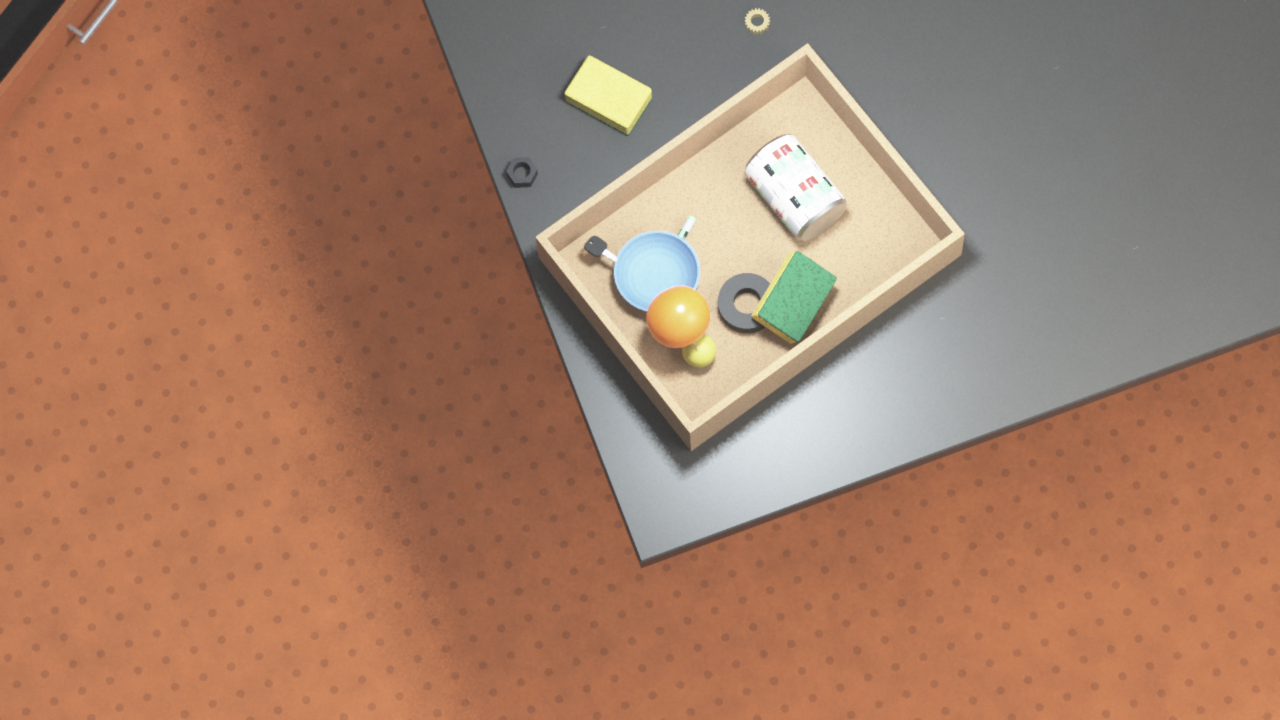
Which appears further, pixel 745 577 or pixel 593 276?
pixel 745 577

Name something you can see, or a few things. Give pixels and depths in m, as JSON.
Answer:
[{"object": "gear", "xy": [754, 15], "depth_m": 4.938}]

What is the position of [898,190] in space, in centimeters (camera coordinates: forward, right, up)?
(486.9, 30.7, 20.1)

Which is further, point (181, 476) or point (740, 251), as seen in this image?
point (181, 476)

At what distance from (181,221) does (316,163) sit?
0.202 m

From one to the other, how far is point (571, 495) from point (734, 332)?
0.751 m

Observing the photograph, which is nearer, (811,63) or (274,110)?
(811,63)

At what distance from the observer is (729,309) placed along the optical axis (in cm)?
480.9

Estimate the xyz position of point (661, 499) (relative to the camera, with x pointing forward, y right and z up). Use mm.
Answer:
(4764, 25, -162)

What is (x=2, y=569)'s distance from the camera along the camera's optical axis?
5.502 m

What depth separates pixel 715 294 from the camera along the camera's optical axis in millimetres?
4836

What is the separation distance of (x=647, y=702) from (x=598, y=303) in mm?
786

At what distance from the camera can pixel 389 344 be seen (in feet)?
18.318

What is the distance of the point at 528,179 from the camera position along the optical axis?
4871mm

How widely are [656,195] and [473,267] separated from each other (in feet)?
2.565

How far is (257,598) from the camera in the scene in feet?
17.979

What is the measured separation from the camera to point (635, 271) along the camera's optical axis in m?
4.842

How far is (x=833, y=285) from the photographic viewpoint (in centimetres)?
483.5
